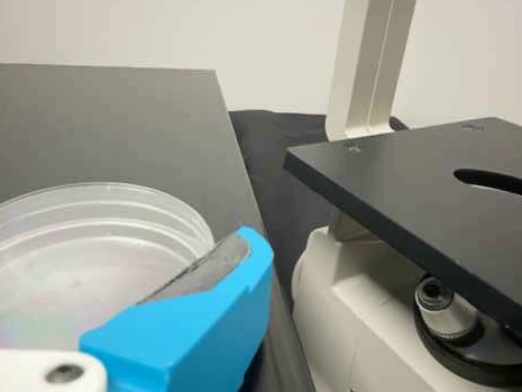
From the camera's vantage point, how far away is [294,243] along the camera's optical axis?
513mm

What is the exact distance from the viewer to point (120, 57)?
90.1 cm

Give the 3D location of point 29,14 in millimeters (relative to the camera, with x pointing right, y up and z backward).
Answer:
(-408, 318, -853)

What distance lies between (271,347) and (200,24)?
0.814 meters

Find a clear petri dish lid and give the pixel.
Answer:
[67,250]

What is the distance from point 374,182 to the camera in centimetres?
24.2

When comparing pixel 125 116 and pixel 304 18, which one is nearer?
pixel 125 116

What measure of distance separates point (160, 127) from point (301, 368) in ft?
0.786

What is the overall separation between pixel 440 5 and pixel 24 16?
0.741 m

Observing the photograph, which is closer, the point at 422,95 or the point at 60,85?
the point at 60,85

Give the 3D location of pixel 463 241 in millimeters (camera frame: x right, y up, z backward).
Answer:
(80, -18, -199)

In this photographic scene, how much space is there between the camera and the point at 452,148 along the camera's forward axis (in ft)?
0.958

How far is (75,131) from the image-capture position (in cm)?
33.9

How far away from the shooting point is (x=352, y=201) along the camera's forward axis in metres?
0.228

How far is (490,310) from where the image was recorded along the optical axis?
0.174 m

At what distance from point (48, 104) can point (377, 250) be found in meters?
0.276

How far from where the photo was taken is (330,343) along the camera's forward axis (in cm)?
32.0
